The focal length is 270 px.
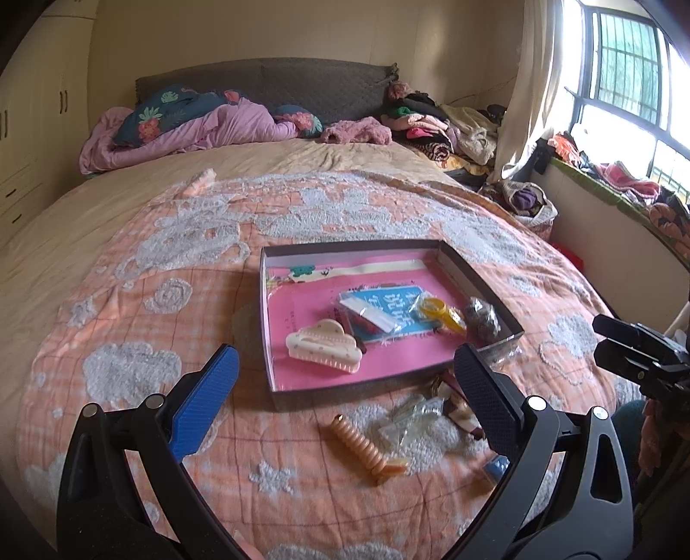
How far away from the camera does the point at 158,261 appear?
0.370 metres

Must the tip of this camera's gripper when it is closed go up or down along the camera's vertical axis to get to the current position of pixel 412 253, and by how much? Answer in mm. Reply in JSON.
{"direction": "up", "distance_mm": 71}

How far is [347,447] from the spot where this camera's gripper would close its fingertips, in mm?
134

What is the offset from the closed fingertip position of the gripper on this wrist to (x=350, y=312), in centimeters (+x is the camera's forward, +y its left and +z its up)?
(17.2, -0.7, -0.9)

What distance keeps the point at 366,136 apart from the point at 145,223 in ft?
4.164

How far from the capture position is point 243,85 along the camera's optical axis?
4.897 ft

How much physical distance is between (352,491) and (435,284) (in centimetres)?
30.9

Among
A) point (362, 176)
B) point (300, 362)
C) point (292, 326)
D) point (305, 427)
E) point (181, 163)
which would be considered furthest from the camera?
point (181, 163)

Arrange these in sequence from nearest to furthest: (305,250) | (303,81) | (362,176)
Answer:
(305,250) < (362,176) < (303,81)

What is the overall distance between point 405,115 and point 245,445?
189.2 centimetres

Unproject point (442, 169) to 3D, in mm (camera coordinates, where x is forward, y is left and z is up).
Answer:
(1561, -638, 687)

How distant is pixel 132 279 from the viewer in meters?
0.314

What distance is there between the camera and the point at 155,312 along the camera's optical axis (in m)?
0.287

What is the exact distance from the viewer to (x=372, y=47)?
1.608 metres

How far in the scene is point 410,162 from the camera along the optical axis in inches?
43.52

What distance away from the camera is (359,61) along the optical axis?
5.517ft

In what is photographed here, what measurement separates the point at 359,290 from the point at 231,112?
53.00 inches

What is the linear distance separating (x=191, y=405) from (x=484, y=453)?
0.859 feet

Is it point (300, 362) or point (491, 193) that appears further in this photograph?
point (491, 193)

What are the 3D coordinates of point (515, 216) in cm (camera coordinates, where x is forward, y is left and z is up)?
(132.3, -101.8, 34.7)

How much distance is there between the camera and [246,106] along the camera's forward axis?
1202mm

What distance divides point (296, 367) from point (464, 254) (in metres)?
0.379

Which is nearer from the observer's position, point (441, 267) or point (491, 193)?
point (441, 267)

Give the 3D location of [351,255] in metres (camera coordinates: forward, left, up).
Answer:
(0.407, -0.010, 0.029)

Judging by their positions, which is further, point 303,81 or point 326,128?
point 303,81

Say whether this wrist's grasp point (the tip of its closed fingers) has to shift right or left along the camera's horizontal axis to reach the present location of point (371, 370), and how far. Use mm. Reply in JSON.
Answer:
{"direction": "right", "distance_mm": 28}

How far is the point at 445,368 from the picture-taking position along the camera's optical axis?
0.812 ft
